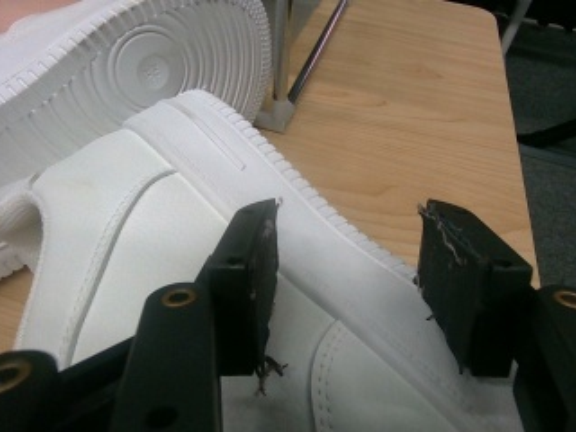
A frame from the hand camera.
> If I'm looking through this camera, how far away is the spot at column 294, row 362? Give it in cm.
The depth is 9.3cm.
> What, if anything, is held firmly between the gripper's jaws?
The jaws are open and don't appear to be gripping anything.
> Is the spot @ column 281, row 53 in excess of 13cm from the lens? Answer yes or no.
yes
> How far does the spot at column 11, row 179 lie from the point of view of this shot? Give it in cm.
That's 16.2cm.
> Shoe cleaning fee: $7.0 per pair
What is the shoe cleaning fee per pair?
The shoe cleaning fee is $7.0 per pair.
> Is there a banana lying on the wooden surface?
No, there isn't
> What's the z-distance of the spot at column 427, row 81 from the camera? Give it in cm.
The depth is 34.3cm.
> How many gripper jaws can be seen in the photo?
Two jaws
